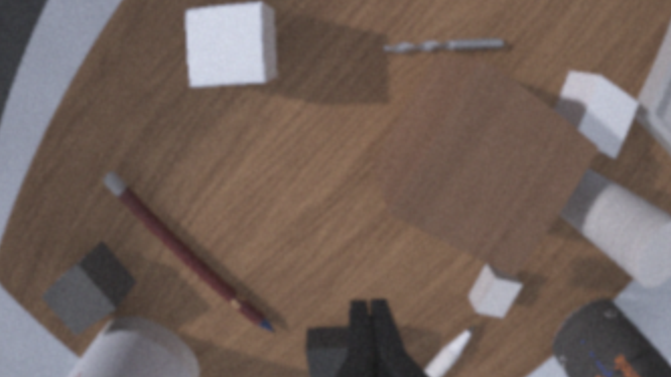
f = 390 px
Work out how far the gripper fingertips are from the block seen at (494, 291). Report lengths in cm. A rough figure will do.
10 cm away.
How far would my fingertips travel in a straight line to get to the block seen at (89, 289) (cm)? A rough figure will do.
approx 15 cm
Estimate the left/right move needed to align the gripper with the block seen at (597, 109). Report lengths in cm. A rough figure will do.
About 11 cm right.
in gripper frame, up/down to the block seen at (597, 109) (cm)? A rough figure will do.
About 6 cm up.
How far is the block seen at (230, 45) beyond where the jaws currently end, along the gripper axis (cm)? A rough figure will do.
About 4 cm.
How far would the fingers have to move in a straight line to touch the pen seen at (184, 253) (cm)? A rough figure will do.
It's 11 cm.
In the approach direction, what's the distance between the fingertips and the drill bit (cm)? A rough figure will do.
Estimated 7 cm.
